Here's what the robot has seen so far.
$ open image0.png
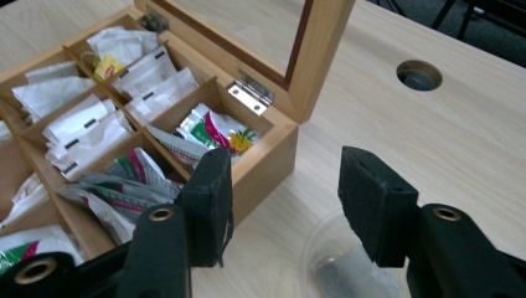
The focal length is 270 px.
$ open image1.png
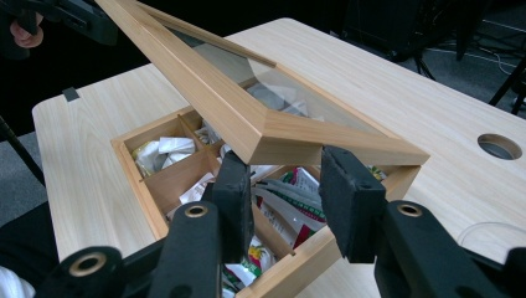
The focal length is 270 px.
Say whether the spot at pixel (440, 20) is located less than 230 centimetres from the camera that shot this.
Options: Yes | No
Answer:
Yes
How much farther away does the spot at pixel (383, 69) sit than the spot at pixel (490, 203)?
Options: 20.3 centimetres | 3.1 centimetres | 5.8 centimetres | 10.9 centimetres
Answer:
20.3 centimetres
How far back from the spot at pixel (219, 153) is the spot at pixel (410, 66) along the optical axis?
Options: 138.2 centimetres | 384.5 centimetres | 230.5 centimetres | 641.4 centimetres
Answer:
138.2 centimetres
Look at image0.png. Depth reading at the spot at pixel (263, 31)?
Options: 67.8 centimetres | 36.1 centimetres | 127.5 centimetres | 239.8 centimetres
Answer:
36.1 centimetres
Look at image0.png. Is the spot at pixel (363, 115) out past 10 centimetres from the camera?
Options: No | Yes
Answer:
Yes
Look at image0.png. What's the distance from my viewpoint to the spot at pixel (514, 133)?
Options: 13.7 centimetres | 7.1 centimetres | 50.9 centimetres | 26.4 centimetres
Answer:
26.4 centimetres
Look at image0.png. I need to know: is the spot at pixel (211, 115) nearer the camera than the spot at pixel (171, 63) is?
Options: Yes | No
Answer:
Yes
